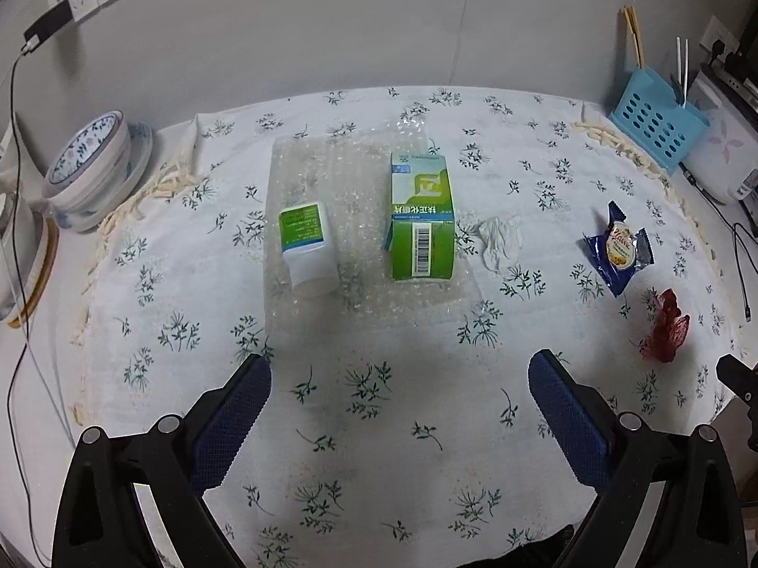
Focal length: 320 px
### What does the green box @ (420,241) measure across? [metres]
Around 0.048 m, I'd say.

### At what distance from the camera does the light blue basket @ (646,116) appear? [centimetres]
Looks like 36.7 cm.

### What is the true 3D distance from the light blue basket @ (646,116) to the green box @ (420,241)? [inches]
About 18.7 in.

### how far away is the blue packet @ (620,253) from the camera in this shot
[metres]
It's roughly 0.291 m from the lens.

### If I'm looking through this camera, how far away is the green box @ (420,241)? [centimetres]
24.2 cm or so.

